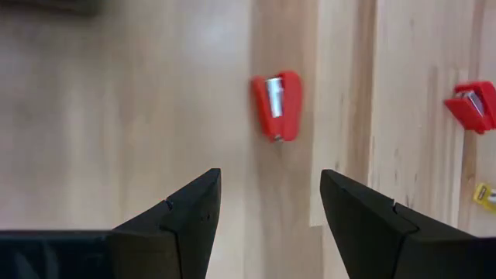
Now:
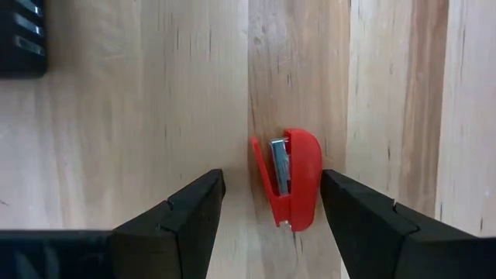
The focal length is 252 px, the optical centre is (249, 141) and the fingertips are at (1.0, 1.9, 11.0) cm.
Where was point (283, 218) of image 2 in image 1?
[276, 132]
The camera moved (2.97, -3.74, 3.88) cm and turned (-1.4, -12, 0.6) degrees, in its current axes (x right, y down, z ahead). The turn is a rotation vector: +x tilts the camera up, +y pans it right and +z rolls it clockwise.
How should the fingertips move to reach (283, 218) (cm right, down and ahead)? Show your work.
Match in image 1: (276, 132)
Lens distortion: small
Corrected for the turn = (276, 132) rotated by (1.4, 12, -0.6) degrees = (331, 125)
Shift in y = 125 - 218 = -93 px
Pixels from centre = 125 - 141 = -16 px
Depth = (focal length * move down - pixels from centre * move ahead) / shift = (252 * (-3.74) - (-16) * 3.88) / (-93) = (-942.48 - (-62.08)) / (-93) = -880.4 / (-93) = 9.5 cm
Right of the camera = (x - centre x) * depth / focal length = (283 - 249) * 9.5 / 252 = 1.3 cm
Down from the camera = (y - centre y) * depth / focal length = (218 - 141) * 9.5 / 252 = 2.9 cm
From the fingertips = (right, down, depth) - fingertips = (1.3, 2.9, 9.5) - (1.0, 1.9, 11.0) = (0.3, 1.0, -1.5) cm
Between the fingers? yes
